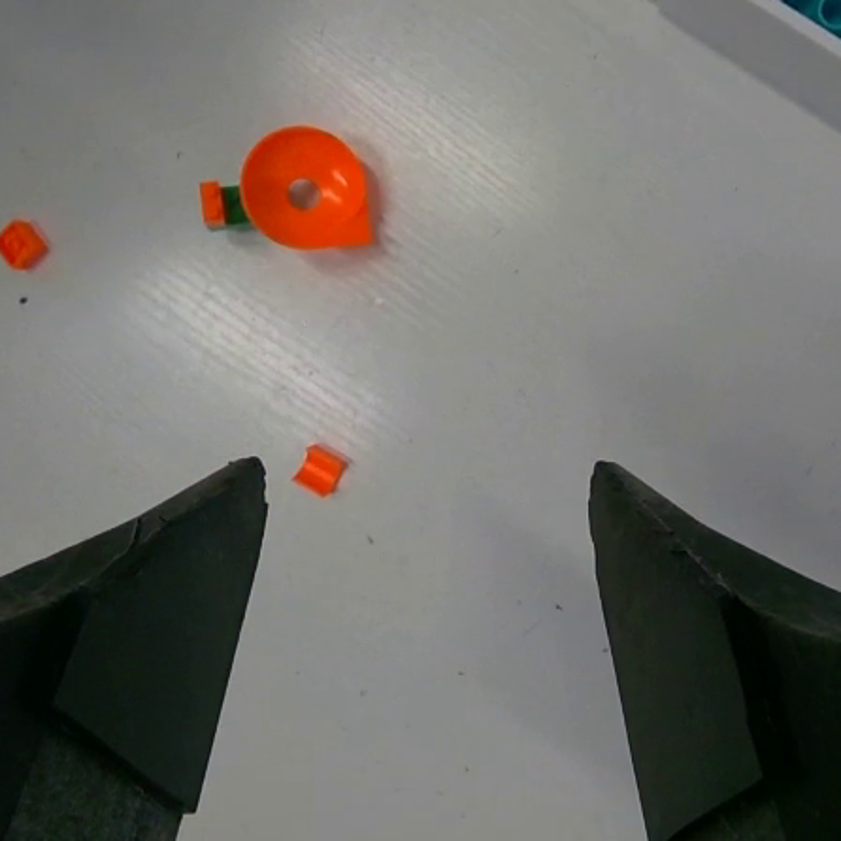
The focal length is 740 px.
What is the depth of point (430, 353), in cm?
30.4
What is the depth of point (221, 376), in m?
0.322
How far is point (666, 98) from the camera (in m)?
0.279
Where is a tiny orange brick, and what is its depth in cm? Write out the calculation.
Location: (23, 246)
Edge pixels: (5, 228), (38, 261)
Span in the image = sqrt((38 - 5)**2 + (261 - 228)**2) = 47 px
Real span ~ 2.1 cm
Depth = focal length * real span / span in the image = 740 * 2.1 / 47 = 33.1 cm
